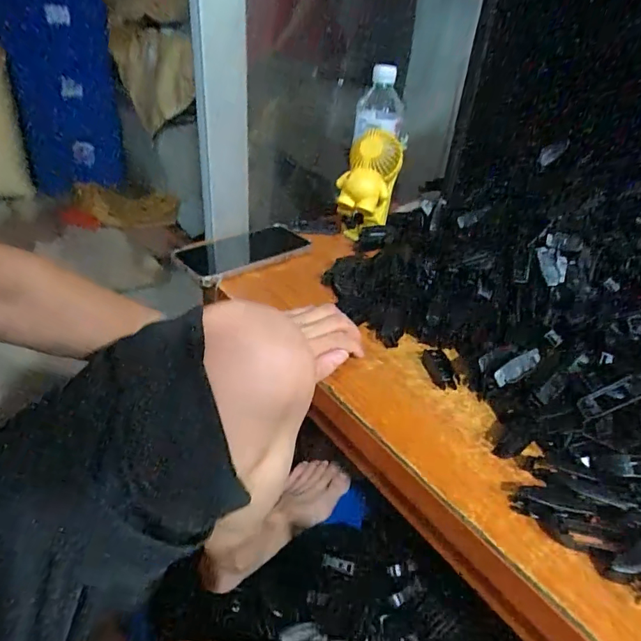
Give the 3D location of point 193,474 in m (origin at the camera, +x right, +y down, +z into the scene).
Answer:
(-0.087, 0.106, 0.322)

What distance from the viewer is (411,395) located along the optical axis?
0.405m

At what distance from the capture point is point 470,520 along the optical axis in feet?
1.012

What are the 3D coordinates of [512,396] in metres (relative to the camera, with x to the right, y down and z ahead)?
(0.158, 0.062, 0.386)

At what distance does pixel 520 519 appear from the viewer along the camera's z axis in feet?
1.014

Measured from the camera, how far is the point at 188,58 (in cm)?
185.0

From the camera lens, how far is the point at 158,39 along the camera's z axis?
1.951m

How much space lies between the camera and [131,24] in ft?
7.081

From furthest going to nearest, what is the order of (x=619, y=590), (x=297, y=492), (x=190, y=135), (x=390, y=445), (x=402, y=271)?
(x=190, y=135) > (x=297, y=492) > (x=402, y=271) > (x=390, y=445) > (x=619, y=590)

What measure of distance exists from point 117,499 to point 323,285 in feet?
1.045

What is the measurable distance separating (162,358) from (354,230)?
0.433m

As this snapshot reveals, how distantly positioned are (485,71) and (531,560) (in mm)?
569

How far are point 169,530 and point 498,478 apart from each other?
233 millimetres

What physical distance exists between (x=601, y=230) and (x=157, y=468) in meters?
0.559

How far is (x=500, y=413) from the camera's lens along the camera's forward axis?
385 mm

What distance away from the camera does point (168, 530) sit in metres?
0.320

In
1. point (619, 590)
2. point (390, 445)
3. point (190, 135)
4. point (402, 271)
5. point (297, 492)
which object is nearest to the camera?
point (619, 590)

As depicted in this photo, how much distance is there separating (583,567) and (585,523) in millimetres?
30

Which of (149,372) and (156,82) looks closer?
(149,372)

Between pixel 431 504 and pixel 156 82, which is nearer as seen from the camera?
pixel 431 504

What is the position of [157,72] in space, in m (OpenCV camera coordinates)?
(-0.683, -1.038, 1.969)

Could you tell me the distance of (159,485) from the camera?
32.0cm

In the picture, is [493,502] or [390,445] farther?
[390,445]
